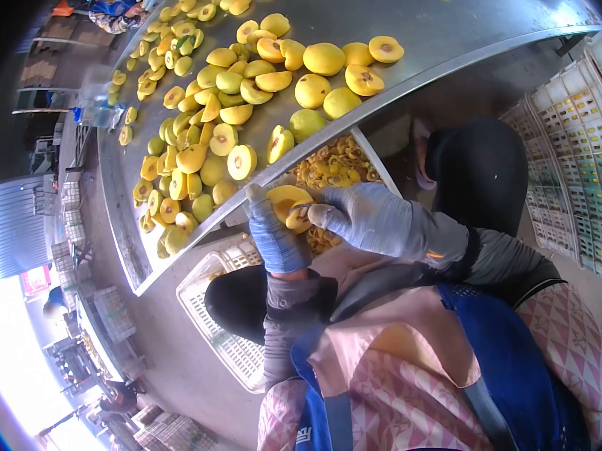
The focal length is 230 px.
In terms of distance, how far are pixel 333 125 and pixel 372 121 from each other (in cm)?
43.7

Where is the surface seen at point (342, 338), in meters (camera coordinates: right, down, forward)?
(0.043, 0.122, 0.225)

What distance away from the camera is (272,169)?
0.371 metres

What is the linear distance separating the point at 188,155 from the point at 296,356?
0.420m

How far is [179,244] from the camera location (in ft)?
1.515

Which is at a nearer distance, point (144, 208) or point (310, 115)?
point (310, 115)

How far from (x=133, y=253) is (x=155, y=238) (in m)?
0.241

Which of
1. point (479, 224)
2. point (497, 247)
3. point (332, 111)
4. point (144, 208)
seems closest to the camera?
point (497, 247)

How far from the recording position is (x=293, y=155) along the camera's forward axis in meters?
0.356

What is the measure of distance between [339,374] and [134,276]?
0.795 metres

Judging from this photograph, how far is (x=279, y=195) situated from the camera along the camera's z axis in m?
0.290

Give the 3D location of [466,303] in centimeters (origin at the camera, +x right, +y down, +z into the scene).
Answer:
(16.6, 7.9, 17.9)

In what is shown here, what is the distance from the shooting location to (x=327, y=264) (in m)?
0.507

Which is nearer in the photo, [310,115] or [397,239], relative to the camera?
[397,239]

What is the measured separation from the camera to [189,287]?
84.9 cm

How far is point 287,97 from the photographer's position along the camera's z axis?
0.420 meters

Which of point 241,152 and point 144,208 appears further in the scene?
point 144,208

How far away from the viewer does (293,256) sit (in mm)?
288

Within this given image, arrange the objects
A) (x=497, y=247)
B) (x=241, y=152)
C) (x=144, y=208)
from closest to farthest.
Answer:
(x=497, y=247) < (x=241, y=152) < (x=144, y=208)

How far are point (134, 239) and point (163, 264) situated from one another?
0.298 meters

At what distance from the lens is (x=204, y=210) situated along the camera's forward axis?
18.81 inches

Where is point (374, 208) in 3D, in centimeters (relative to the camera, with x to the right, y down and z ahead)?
(8.0, -1.9, 24.2)

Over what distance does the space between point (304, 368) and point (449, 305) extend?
0.574ft
